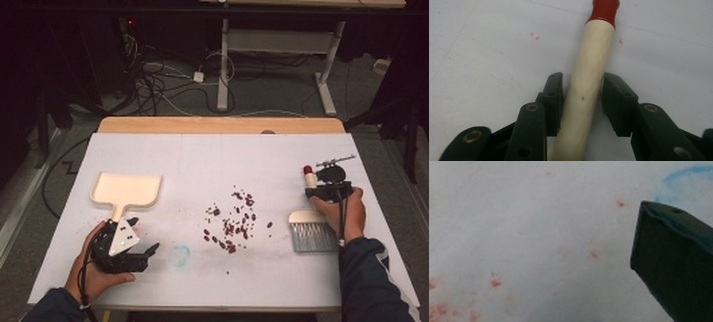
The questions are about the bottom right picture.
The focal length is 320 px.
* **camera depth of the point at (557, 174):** 16.7 centimeters
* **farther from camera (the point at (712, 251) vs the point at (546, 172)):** The point at (546, 172)
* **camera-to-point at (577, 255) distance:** 14.3 centimeters
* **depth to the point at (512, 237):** 15.0 centimeters
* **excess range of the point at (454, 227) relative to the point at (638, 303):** 2.5 centimeters
